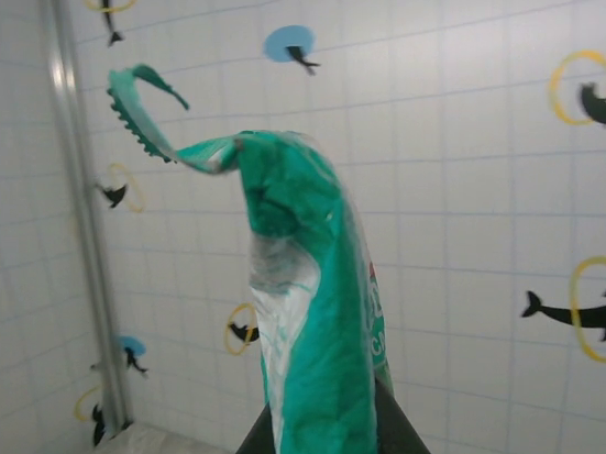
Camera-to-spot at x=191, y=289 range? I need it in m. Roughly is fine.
0.79 m.
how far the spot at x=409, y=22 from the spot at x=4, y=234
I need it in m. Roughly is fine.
0.72 m.
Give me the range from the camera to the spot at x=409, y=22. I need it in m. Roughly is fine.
0.53 m.
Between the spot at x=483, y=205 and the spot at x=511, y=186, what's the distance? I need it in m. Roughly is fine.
0.04 m.
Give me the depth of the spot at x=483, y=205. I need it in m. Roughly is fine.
0.52 m.
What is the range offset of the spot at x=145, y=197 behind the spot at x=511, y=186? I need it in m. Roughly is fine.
0.29 m.
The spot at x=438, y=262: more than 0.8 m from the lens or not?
No.
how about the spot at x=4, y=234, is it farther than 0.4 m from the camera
Yes.
